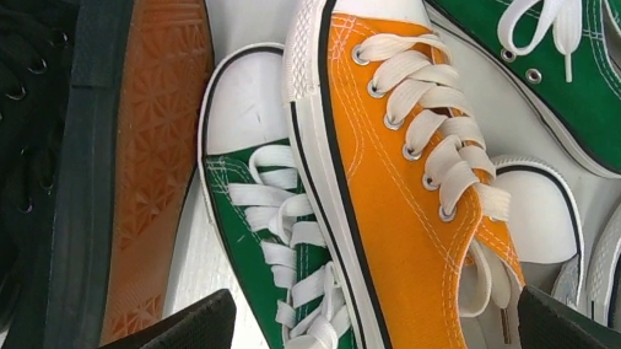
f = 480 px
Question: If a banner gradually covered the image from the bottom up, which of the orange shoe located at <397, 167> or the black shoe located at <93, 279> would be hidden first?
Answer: The black shoe

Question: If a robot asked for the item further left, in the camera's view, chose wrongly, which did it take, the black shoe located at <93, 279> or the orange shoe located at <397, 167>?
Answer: The orange shoe

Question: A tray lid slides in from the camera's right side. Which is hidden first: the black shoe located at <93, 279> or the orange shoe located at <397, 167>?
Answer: The orange shoe

